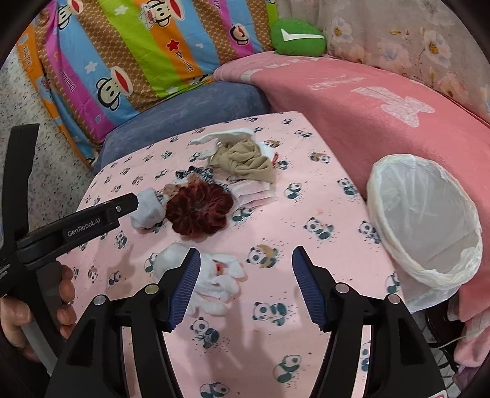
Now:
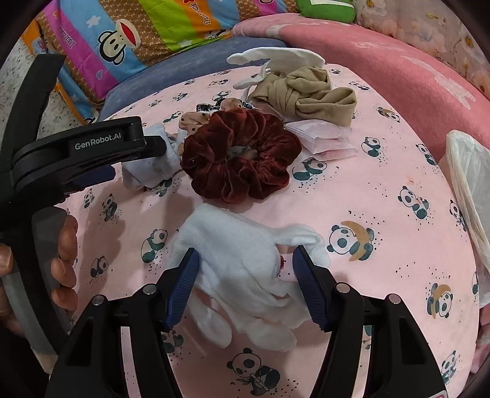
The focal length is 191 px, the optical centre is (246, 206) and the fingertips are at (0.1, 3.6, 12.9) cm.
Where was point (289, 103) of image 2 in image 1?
[231, 169]
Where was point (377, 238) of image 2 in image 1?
[280, 254]
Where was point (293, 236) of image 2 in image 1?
[221, 258]
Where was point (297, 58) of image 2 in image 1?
[234, 136]
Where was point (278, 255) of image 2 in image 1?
[215, 266]
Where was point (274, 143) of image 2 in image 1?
[215, 201]
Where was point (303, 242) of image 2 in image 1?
[227, 261]
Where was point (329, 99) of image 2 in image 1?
[253, 165]
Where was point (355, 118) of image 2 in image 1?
[287, 169]
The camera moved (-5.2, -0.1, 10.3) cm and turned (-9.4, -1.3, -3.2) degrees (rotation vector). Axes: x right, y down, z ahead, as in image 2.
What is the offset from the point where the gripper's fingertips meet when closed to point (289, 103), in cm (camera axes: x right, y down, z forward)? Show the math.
Same point in image 1: (231, 169)
Lens distortion: too large to triangulate
Estimated depth: about 15.5 cm
Right of the camera: about 4.0 cm
Down from the camera: about -9.5 cm
Offset = (right, down, depth) - fingertips = (4.0, -9.5, 15.5) - (0.1, 3.6, 12.9) = (3.9, -13.1, 2.6) cm
Between the fingers? no
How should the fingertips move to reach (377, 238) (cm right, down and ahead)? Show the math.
Same point in image 1: (280, 254)
Lens distortion: too large to triangulate
Estimated depth: about 11.1 cm
Right of the camera: about 9.4 cm
Down from the camera: about 2.3 cm
Offset = (right, down, depth) - fingertips = (9.4, 2.3, 11.1) - (0.1, 3.6, 12.9) = (9.3, -1.3, -1.8) cm
Between the fingers? no
